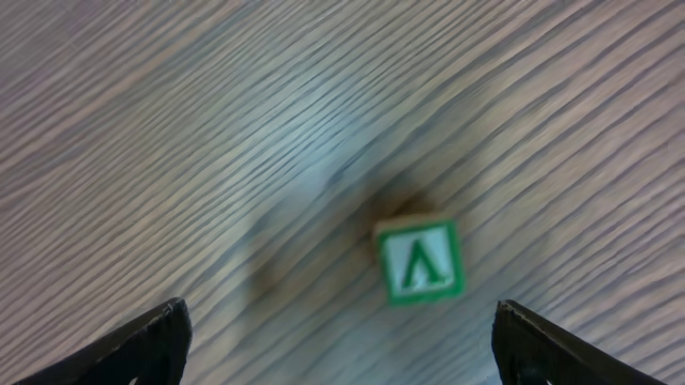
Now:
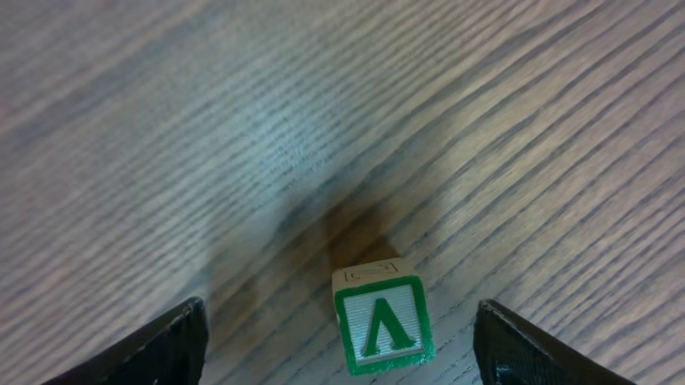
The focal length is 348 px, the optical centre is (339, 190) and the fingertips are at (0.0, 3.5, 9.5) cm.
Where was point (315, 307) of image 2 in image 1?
[358, 253]
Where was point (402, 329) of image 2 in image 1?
[438, 268]
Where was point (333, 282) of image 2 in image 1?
[374, 231]
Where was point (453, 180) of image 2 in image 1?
[488, 140]
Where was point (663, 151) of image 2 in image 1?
out of view
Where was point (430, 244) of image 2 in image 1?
[464, 200]
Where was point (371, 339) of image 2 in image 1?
[410, 273]
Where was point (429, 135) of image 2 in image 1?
[467, 98]
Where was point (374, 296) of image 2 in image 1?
[414, 238]
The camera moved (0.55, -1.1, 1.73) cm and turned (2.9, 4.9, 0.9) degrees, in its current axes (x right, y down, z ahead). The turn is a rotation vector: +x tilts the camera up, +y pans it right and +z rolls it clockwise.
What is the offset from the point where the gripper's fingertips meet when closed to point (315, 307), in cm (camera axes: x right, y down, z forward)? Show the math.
Same point in image 1: (358, 253)
Lens distortion: small
Without the rotation = (358, 253) rotated by (-2.9, -4.9, -0.9) degrees = (329, 271)
Disparity in y = 271 - 307 = -36 px
Pixels from centre = 271 - 190 = 81 px
Depth = (focal length * move down - pixels from centre * move ahead) / disparity = (348 * (-1.1) - 81 * 1.73) / (-36) = (-382.8 - 140.13) / (-36) = -522.93 / (-36) = 14.5 cm
Right of the camera = (x - centre x) * depth / focal length = (315 - 339) * 14.5 / 348 = -1.0 cm
Down from the camera = (y - centre y) * depth / focal length = (307 - 190) * 14.5 / 348 = 4.9 cm
Offset = (right, down, depth) - fingertips = (-1.0, 4.9, 14.5) - (0.0, 3.5, 9.5) = (-1.0, 1.4, 5.0) cm
Between the fingers? no
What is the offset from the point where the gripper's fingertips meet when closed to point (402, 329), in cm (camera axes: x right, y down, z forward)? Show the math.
Same point in image 1: (438, 268)
Lens distortion: small
Without the rotation = (438, 268) rotated by (-2.9, -4.9, -0.9) degrees = (409, 284)
Disparity in y = 284 - 329 = -45 px
Pixels from centre = 284 - 190 = 94 px
Depth = (focal length * move down - pixels from centre * move ahead) / disparity = (348 * (-1.1) - 94 * 1.73) / (-45) = (-382.8 - 162.62) / (-45) = -545.42 / (-45) = 12.1 cm
Right of the camera = (x - centre x) * depth / focal length = (402 - 339) * 12.1 / 348 = 2.2 cm
Down from the camera = (y - centre y) * depth / focal length = (329 - 190) * 12.1 / 348 = 4.8 cm
Offset = (right, down, depth) - fingertips = (2.2, 4.8, 12.1) - (0.0, 3.5, 9.5) = (2.2, 1.3, 2.6) cm
Between the fingers? no
